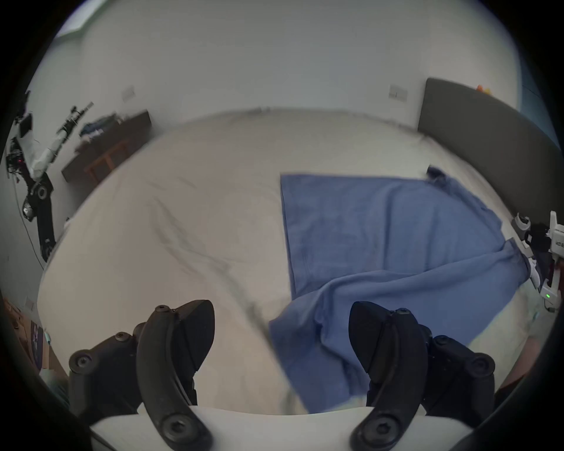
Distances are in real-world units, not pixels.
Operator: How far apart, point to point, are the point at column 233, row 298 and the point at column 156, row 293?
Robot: about 11.6 centimetres
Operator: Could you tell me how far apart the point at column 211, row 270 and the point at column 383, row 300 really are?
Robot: about 22.0 centimetres
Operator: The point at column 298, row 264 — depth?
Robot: about 20.2 centimetres
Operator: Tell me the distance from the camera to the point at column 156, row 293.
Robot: about 17.4 centimetres
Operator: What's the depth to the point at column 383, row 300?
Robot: about 16.7 centimetres
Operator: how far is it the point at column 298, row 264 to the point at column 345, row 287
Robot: about 6.4 centimetres
